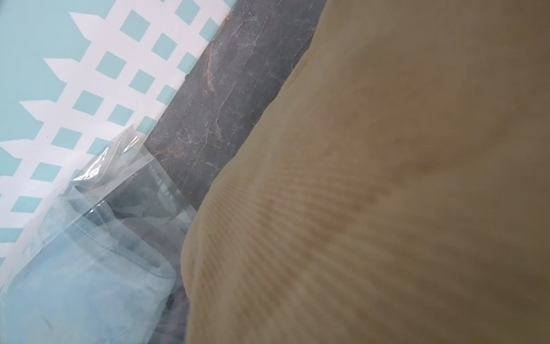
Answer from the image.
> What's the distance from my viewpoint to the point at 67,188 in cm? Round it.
About 36 centimetres
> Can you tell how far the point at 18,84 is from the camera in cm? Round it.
About 27 centimetres
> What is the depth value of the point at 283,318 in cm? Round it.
About 7 centimetres
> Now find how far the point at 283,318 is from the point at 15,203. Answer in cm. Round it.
About 47 centimetres
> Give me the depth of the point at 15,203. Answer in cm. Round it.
About 35 centimetres
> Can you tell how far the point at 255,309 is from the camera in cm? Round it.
About 7 centimetres
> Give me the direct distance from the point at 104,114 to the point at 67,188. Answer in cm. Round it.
About 11 centimetres
